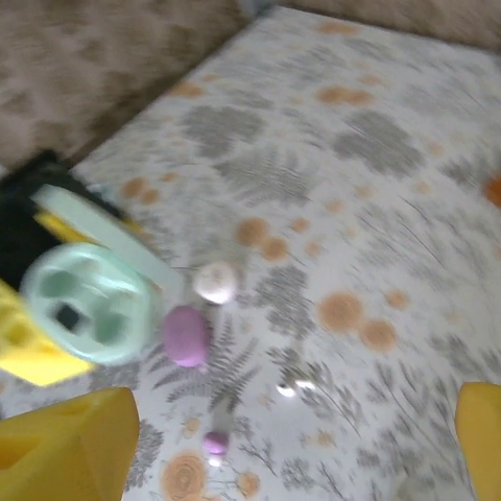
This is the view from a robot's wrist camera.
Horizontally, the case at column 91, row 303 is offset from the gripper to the left.
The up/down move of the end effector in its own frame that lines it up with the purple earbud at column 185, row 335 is 16.5 cm down.
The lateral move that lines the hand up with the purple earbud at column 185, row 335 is 10.0 cm to the left.
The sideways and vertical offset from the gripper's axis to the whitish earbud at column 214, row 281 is 7.8 cm to the left and 13.3 cm down.
